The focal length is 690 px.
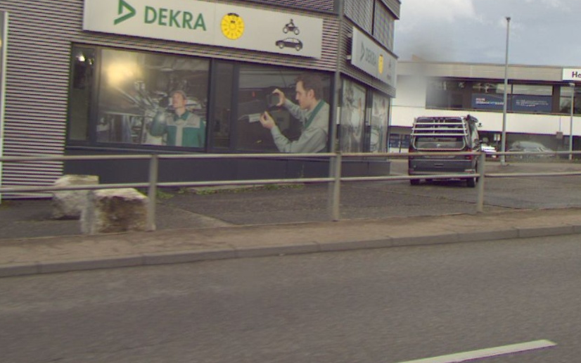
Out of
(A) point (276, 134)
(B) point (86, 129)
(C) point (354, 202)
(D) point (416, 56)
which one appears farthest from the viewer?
(D) point (416, 56)

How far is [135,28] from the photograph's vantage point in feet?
51.6

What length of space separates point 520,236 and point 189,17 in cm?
1006

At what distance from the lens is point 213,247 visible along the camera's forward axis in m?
7.28

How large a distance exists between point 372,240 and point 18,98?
390 inches

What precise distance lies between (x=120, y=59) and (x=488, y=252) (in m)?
10.8

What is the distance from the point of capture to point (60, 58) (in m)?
15.2

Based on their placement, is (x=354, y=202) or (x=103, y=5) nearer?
(x=354, y=202)

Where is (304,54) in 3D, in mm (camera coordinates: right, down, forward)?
(367, -3201, 17924)

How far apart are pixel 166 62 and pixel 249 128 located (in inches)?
106

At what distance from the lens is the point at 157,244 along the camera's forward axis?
7.24 m

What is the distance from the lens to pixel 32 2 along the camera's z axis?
583 inches

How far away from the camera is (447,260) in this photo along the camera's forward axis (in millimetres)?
7441

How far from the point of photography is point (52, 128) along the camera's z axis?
50.2ft

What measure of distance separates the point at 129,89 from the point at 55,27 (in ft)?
7.03

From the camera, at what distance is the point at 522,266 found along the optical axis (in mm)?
7203

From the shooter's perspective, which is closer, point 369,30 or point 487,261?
point 487,261

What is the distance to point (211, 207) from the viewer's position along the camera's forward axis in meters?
12.8

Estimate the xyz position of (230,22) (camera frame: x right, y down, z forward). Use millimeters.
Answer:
(-1499, -3778, 16778)

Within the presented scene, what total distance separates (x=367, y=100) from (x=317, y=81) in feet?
16.2

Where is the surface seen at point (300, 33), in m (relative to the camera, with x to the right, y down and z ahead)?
(0.25, -3.68, 17.69)

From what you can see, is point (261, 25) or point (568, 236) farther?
point (261, 25)

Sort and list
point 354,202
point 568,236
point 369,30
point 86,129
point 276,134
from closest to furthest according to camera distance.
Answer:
point 568,236, point 354,202, point 276,134, point 86,129, point 369,30
